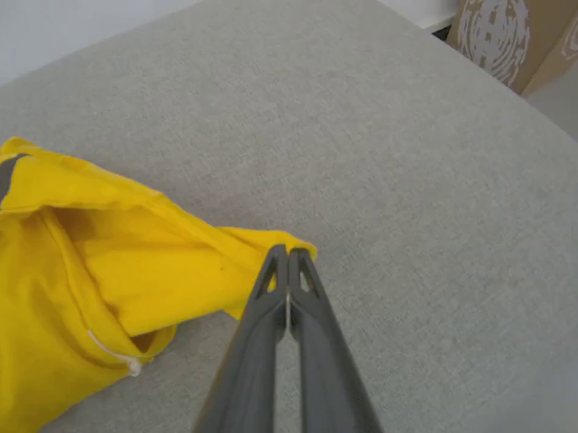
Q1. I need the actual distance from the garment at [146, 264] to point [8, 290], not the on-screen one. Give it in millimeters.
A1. 84

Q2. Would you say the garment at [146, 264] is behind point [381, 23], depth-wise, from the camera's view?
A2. no

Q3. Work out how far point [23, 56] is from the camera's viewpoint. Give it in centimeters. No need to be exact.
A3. 42

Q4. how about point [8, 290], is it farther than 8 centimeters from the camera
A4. yes

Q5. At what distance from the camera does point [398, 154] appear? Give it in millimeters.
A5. 228

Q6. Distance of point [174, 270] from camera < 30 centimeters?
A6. yes

